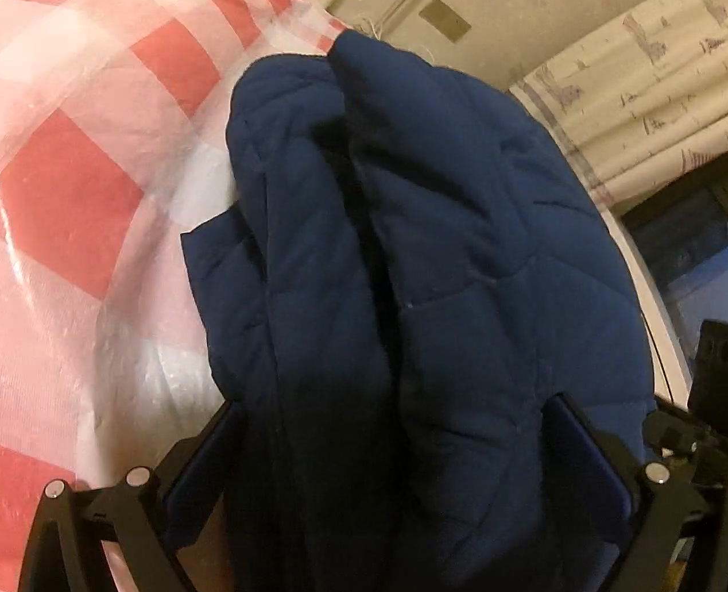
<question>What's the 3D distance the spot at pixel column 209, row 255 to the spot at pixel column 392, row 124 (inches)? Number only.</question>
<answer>3.4</answer>
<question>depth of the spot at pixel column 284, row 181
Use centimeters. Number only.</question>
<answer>10.5</answer>
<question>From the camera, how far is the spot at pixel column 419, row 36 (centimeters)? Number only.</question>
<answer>95.4</answer>
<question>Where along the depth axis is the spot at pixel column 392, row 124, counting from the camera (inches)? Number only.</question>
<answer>3.2</answer>
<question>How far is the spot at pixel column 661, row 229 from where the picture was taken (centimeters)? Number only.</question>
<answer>94.7</answer>
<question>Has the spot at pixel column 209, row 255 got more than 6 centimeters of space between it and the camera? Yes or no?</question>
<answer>Yes.</answer>
